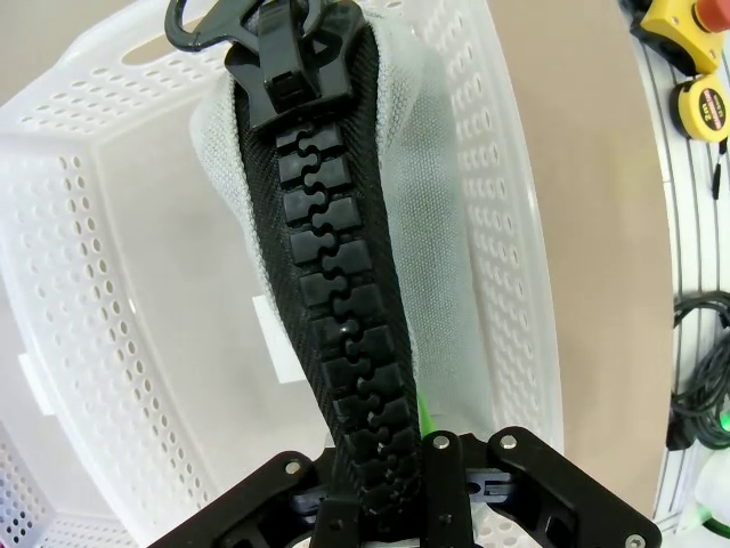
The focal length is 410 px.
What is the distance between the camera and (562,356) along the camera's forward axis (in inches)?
8.38

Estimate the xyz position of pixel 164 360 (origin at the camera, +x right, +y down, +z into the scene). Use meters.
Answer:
(-0.118, 0.046, 0.219)

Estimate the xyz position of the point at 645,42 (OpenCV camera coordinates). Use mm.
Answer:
(261, -224, 280)

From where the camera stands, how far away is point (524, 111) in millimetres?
182

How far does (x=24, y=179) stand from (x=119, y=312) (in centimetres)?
9.0

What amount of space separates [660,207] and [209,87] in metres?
0.251

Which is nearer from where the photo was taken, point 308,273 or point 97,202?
point 308,273

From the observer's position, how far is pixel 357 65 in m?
0.076

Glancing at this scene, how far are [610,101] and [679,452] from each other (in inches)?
18.03

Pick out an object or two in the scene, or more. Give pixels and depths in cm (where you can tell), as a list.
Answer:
- black strap clasp [212,21]: 8.0 cm
- pouch [432,170]

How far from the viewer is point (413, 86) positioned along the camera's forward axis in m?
0.091

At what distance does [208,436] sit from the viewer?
230 mm

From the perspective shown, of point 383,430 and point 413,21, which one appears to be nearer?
point 383,430

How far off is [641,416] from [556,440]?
13.8cm

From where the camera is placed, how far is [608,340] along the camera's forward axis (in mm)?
210

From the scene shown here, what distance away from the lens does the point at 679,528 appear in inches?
16.41

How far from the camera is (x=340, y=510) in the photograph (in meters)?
0.082

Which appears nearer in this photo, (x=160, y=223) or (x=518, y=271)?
(x=518, y=271)
